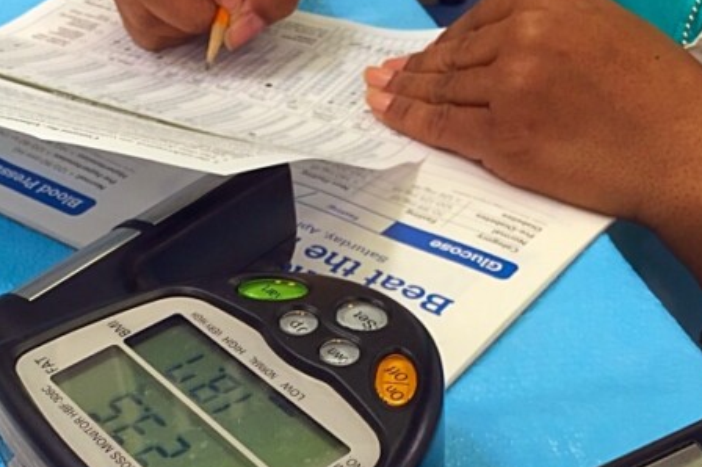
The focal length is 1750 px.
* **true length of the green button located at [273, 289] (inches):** 0.7
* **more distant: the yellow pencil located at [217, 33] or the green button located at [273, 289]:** yellow pencil
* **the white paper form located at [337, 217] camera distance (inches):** 19.6
